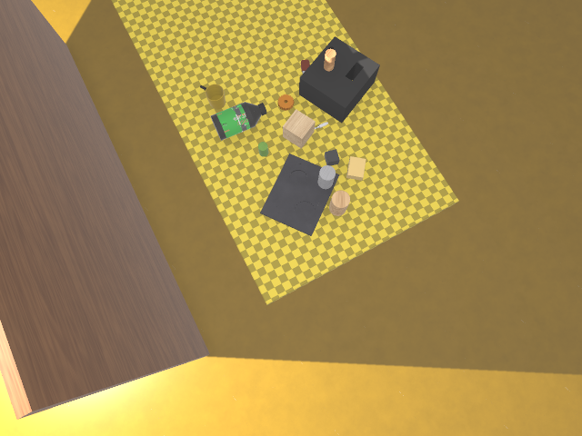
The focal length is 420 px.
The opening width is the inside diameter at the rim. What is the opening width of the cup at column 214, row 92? About 46 mm.
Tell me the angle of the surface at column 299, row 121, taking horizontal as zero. About 0 degrees.
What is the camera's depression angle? About 75 degrees.
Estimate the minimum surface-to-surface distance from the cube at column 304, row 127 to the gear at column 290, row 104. About 34 mm.
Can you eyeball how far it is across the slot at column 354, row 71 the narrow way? About 23 mm.
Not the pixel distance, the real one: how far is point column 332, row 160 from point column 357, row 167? About 67 mm.
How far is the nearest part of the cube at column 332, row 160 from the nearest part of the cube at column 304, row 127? About 60 mm.
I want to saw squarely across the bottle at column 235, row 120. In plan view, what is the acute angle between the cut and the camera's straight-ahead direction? About 25 degrees.
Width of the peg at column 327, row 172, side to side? About 38 mm.
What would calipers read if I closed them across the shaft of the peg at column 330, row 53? About 26 mm.
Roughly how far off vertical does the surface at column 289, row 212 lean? About 88 degrees.
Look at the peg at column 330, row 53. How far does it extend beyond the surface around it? About 53 mm.
